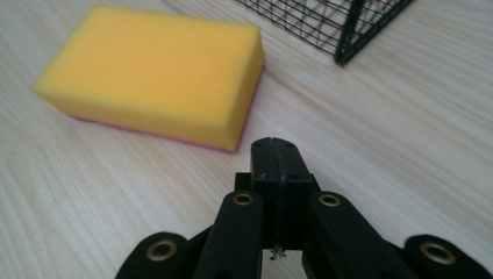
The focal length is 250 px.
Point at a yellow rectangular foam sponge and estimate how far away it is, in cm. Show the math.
Position in the image: (151, 72)
Edge pixels: (61, 49), (253, 90)
Apparent size = sqrt((253 - 61)^2 + (90 - 49)^2) = 196 px
Physical size: about 11.3 cm
Distance = focal length * physical size / apparent size = 250 * 11.3 / 196 = 14.4 cm
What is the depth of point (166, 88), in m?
0.126
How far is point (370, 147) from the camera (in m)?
0.134
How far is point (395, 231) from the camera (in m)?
0.115
